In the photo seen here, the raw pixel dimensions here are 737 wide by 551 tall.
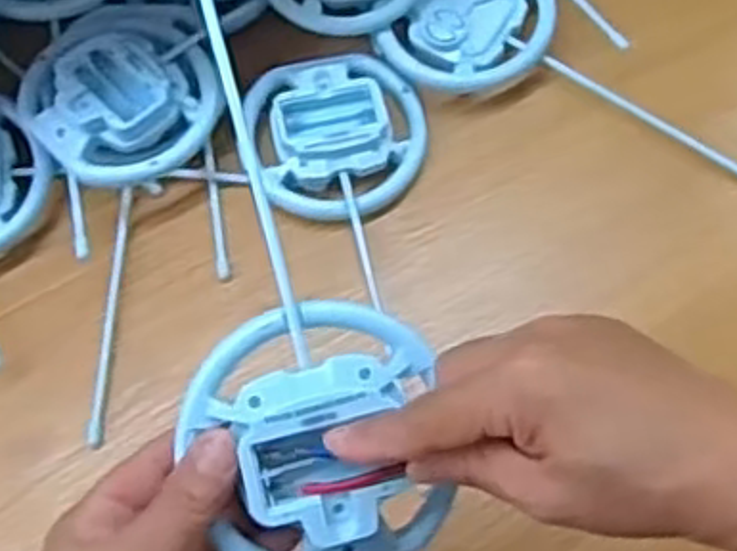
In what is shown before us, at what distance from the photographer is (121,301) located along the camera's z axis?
2.035ft

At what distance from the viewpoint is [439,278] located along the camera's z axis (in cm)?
61.5

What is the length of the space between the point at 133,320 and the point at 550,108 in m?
0.27

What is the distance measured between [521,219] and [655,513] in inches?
11.83

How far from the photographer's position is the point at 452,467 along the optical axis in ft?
1.26

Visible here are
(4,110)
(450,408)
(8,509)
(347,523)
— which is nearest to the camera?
(450,408)

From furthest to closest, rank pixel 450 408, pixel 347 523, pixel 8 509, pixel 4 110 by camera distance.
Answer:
pixel 4 110
pixel 8 509
pixel 347 523
pixel 450 408

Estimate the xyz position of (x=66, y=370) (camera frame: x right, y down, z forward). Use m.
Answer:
(-0.166, 0.051, 0.618)

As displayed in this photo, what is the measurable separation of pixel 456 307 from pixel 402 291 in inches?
1.22

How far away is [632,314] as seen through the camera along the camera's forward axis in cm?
61.2

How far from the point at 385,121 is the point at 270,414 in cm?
25.6

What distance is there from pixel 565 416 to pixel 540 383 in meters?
0.01

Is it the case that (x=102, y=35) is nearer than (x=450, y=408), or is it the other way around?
(x=450, y=408)

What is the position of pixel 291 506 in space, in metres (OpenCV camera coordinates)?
(-0.027, 0.082, 0.402)

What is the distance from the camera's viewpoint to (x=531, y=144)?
631mm

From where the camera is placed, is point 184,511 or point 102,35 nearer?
point 184,511

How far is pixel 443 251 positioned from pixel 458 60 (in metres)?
0.11

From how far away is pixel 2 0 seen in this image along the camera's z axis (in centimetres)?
65.1

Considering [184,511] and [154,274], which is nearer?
[184,511]

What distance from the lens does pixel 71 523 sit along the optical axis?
411mm

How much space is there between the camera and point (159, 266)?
0.63 metres

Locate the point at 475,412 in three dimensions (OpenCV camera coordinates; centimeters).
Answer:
(3.5, 4.4, 35.8)

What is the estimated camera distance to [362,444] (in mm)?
389
